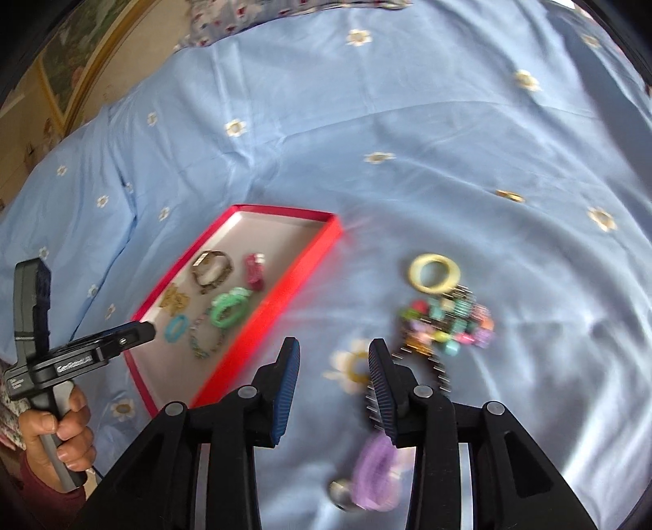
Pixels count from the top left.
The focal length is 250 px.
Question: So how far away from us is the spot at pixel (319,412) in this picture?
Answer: 6.3 inches

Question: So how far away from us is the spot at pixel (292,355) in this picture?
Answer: 4.1 inches

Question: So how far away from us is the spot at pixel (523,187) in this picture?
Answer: 8.8 inches

